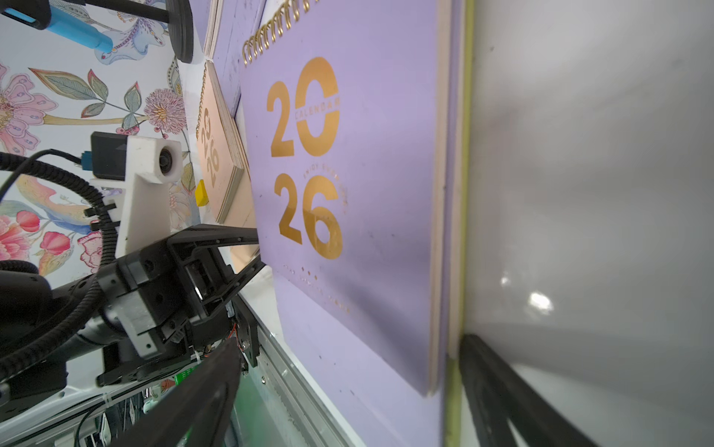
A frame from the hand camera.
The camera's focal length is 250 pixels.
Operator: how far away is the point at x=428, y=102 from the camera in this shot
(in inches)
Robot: ~2.8in
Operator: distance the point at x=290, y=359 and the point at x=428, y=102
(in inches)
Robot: ~10.0in
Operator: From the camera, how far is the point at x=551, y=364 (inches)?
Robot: ~3.1in
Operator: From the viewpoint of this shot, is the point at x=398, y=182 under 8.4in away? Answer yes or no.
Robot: yes
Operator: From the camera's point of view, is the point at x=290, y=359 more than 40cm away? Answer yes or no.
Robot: no
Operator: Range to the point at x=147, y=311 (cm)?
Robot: ~15.8cm
